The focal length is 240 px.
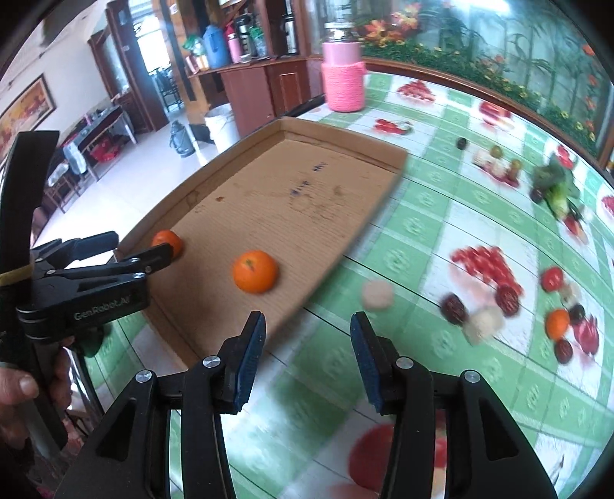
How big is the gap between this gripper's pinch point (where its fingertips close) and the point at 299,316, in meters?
0.054

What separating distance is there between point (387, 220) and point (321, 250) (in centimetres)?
7.7

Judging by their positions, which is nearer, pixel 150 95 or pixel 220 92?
pixel 220 92

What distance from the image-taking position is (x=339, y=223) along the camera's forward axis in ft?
0.743

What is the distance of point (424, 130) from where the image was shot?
0.333m

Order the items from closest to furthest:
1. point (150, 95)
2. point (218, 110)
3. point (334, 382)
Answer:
1. point (334, 382)
2. point (218, 110)
3. point (150, 95)

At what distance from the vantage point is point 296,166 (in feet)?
0.944

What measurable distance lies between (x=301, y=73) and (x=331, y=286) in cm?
140.7

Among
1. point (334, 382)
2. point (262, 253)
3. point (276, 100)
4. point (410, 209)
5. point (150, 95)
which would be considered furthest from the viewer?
point (150, 95)

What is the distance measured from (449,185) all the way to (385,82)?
1.175 ft

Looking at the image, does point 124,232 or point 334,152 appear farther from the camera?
point 124,232

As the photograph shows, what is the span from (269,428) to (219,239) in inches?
7.15

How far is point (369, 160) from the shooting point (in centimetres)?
27.5

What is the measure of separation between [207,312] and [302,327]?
0.083m

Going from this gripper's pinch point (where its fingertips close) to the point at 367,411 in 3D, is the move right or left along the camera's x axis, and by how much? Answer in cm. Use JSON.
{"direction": "right", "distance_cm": 4.2}

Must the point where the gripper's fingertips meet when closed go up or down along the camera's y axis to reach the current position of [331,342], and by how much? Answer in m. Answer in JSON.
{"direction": "down", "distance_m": 0.028}

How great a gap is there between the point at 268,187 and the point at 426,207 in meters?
0.183

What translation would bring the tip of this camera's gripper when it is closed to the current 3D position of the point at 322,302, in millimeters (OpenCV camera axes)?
(13, 1, 57)

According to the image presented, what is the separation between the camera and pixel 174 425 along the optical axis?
0.133 m

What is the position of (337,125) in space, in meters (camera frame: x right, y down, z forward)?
(0.055, -0.223, 0.356)

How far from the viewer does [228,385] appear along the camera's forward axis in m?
0.068

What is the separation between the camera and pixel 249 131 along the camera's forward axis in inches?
60.03

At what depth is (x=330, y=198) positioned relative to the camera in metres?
0.247

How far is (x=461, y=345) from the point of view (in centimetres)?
14.9

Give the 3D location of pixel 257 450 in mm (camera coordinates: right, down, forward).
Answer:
(-34, 140, 124)

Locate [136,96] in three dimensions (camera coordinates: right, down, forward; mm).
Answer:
(-2431, -2302, 2130)

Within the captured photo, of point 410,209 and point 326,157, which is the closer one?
point 410,209
